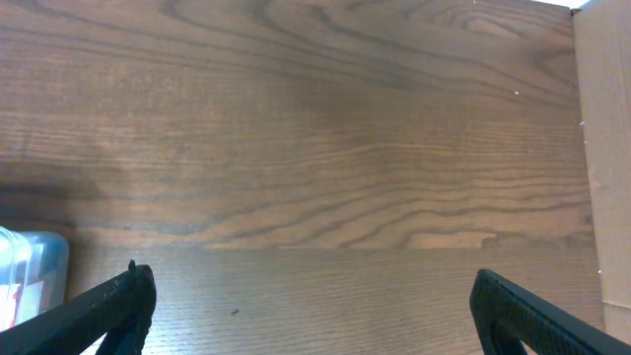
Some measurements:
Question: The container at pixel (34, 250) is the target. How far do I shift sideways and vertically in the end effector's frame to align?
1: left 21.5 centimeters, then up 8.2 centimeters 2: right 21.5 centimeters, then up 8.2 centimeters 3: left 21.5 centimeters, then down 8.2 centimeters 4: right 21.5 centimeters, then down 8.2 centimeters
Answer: 3

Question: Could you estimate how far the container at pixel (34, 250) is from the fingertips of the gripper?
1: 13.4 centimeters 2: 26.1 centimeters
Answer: 2

